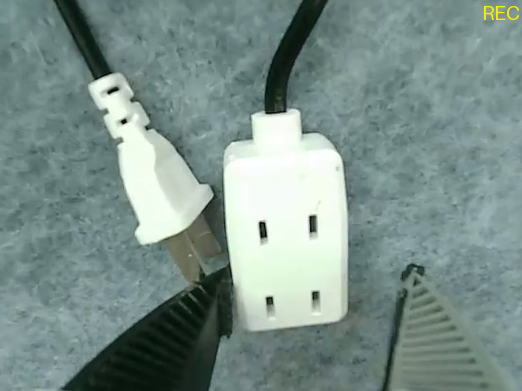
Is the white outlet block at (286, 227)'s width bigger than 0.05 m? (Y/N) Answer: N
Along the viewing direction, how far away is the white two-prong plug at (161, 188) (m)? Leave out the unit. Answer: 0.099
